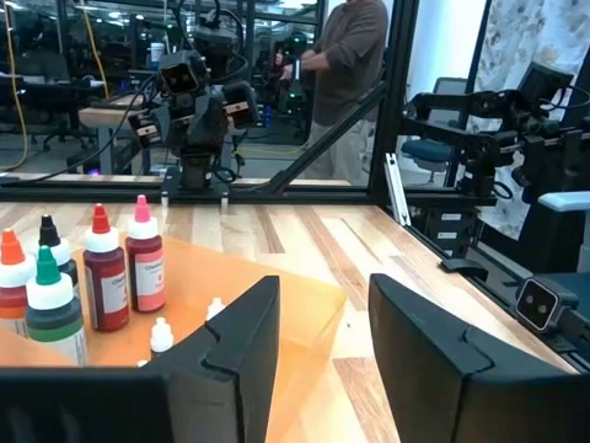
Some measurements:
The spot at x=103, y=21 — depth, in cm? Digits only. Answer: 361
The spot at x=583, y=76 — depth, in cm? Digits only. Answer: 200
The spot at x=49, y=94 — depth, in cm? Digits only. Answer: 371
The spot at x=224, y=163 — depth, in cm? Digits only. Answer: 80
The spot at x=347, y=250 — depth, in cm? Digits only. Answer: 61
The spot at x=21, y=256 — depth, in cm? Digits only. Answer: 30
